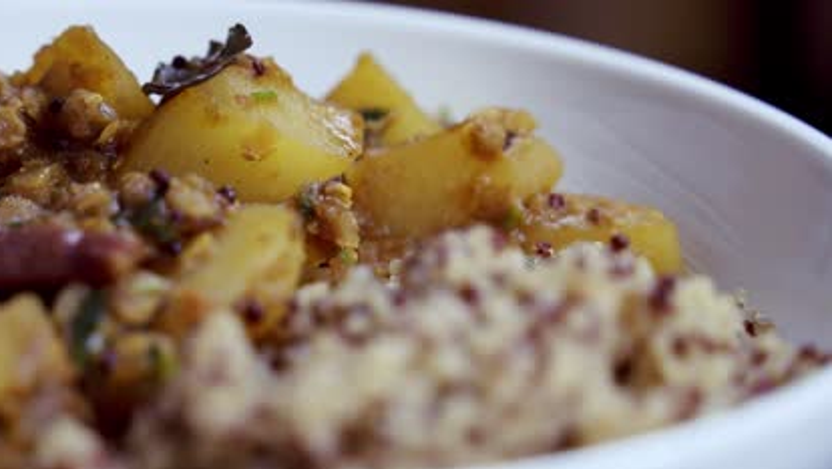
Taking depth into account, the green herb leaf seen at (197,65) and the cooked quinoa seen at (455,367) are 10.5 cm apart.
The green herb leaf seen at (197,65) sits 31.3 cm from the camera.
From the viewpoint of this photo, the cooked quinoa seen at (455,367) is 22.3 cm away.
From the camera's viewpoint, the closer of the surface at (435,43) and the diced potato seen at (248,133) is the diced potato seen at (248,133).
